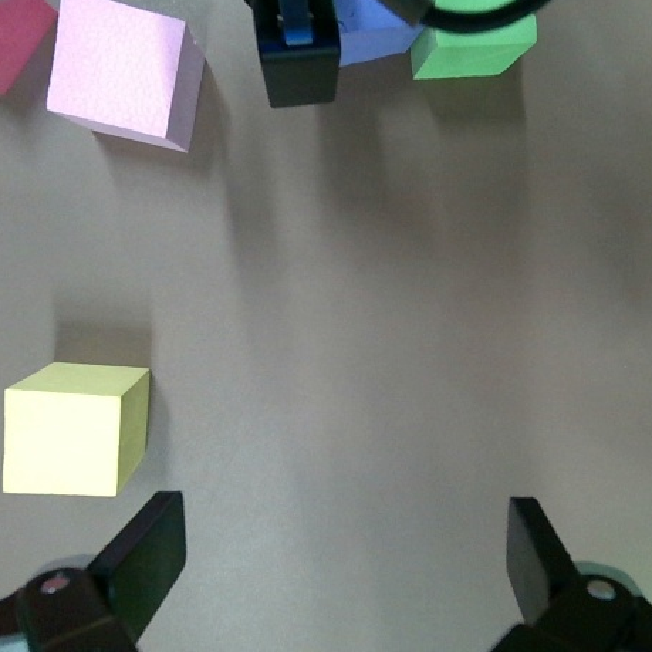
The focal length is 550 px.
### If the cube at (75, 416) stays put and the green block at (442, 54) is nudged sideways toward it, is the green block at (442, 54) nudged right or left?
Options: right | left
left

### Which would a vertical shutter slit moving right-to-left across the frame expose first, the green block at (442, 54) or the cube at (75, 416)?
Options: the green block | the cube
the green block

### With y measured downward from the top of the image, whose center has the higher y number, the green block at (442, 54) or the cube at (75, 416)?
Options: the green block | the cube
the cube

